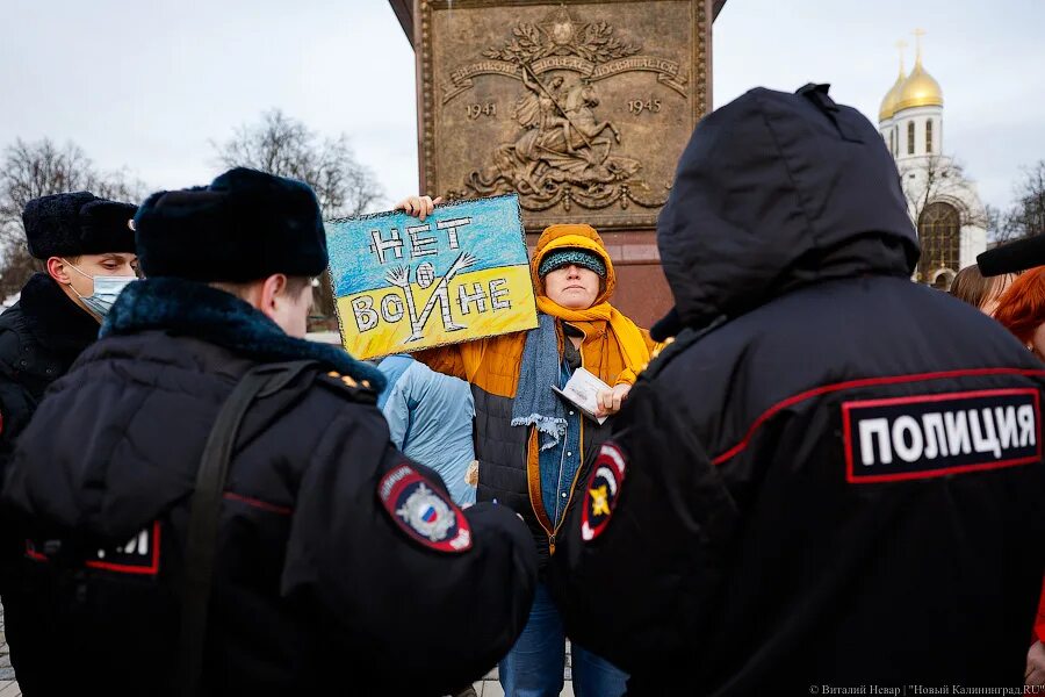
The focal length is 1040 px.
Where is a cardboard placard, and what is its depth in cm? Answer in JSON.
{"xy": [431, 275], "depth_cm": 270.6}
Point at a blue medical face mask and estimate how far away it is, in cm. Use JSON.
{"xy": [102, 290], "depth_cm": 257.8}
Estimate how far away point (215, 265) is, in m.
1.663
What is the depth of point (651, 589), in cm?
161.4
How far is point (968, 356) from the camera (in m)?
1.587
